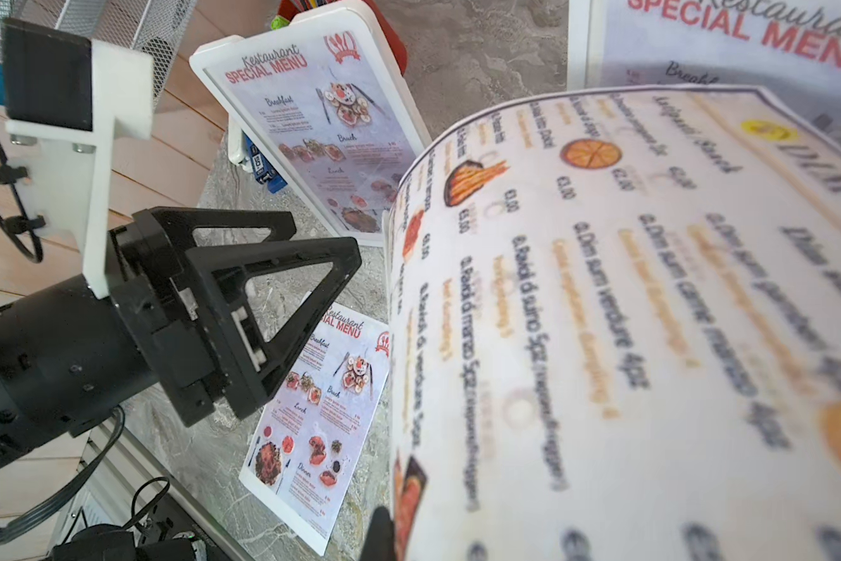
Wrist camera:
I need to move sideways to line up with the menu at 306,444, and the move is 3.9 inches left.
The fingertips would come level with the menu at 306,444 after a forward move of 10.5 inches.
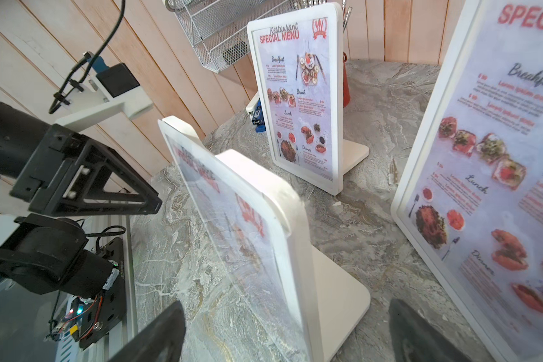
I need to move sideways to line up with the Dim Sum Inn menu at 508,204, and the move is 5.7 inches right.
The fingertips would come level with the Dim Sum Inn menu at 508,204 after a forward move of 2.5 inches.
